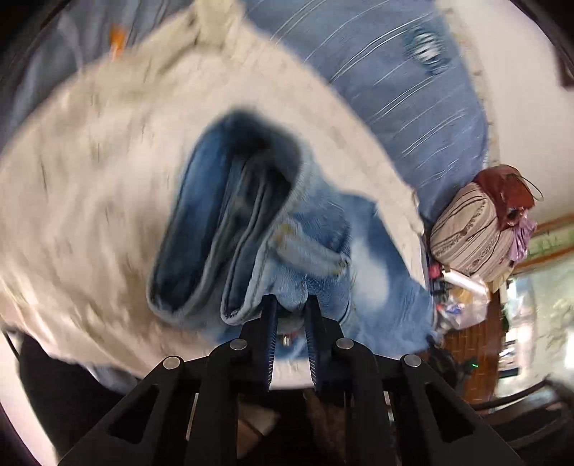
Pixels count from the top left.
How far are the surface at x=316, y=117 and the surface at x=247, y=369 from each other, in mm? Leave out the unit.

384

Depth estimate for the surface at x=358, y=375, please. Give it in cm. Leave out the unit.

5.9

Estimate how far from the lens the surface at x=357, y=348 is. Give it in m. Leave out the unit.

0.072

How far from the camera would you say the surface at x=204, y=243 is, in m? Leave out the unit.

0.170

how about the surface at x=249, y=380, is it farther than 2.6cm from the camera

Yep.

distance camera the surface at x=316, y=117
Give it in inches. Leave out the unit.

13.5

